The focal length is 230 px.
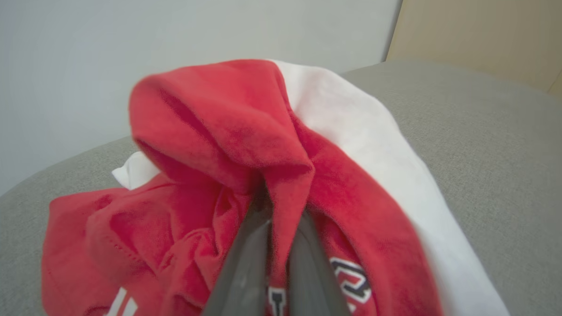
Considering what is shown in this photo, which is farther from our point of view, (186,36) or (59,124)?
(186,36)

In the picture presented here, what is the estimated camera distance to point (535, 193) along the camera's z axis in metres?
0.194

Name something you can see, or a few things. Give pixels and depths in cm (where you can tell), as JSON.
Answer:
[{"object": "light grey upholstered seat", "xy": [501, 154], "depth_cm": 23.8}, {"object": "soft bright red clothing", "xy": [211, 144]}]

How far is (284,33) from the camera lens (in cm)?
51.7

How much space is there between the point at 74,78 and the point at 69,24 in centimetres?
6.8

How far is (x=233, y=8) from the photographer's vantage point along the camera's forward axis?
0.425 m

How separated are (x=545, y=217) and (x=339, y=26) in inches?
23.52

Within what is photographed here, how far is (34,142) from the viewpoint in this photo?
0.315 meters

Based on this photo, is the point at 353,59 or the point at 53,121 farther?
the point at 353,59

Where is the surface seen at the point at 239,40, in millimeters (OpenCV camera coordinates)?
(-79, -226, 460)

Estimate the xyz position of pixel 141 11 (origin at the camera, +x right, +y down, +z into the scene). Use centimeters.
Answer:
(-19.8, -20.9, 34.0)

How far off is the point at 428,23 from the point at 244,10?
0.546m

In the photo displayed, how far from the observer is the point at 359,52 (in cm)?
73.3

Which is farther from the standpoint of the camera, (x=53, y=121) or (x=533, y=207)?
(x=53, y=121)

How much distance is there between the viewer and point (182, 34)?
1.285 feet

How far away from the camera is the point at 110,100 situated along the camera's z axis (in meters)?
0.363

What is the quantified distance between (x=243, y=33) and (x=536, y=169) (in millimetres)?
482

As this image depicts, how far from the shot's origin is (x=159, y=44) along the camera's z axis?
37.5cm
